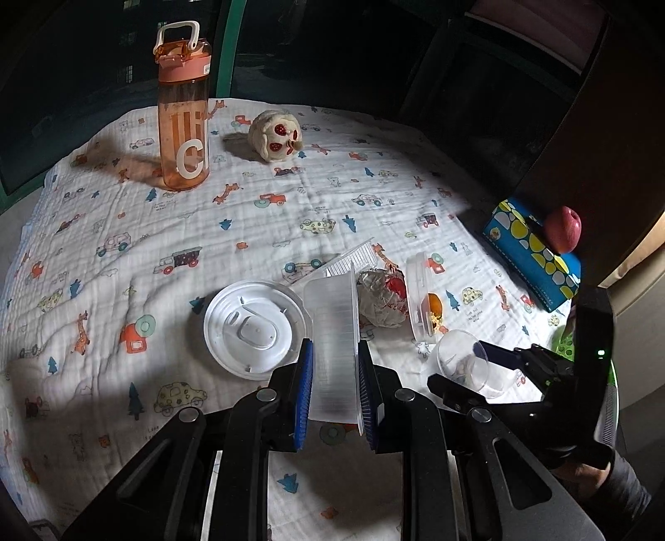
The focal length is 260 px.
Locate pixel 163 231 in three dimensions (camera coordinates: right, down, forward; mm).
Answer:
(-203, -63, 256)

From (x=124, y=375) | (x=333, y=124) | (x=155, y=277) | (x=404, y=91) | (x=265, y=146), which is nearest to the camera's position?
(x=124, y=375)

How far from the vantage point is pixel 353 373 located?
0.383 feet

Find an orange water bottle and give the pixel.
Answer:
(182, 112)

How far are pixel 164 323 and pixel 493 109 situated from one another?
88.2 centimetres

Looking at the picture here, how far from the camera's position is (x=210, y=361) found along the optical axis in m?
0.196

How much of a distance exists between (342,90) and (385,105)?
183 mm

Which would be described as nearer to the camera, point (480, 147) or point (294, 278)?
point (294, 278)

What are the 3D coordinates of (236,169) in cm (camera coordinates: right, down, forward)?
(-15.1, -18.0, 35.7)

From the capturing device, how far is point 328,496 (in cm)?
15.3

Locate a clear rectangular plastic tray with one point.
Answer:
(334, 345)

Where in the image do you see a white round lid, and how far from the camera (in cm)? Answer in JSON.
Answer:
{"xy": [252, 328], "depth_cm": 22.1}

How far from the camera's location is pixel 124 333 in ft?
0.590

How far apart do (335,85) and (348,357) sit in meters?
0.692

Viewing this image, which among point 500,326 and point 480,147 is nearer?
point 500,326

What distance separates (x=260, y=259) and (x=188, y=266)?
81 mm

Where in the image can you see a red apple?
(562, 228)

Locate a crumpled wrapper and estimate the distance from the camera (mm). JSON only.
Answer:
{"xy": [382, 297], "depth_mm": 226}

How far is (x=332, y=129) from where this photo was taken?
21.27 inches

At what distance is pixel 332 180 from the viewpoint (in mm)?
398

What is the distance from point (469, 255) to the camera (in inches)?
15.04

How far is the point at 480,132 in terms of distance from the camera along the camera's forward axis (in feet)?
1.880

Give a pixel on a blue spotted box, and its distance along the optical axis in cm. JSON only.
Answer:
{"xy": [532, 254], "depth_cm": 35.1}
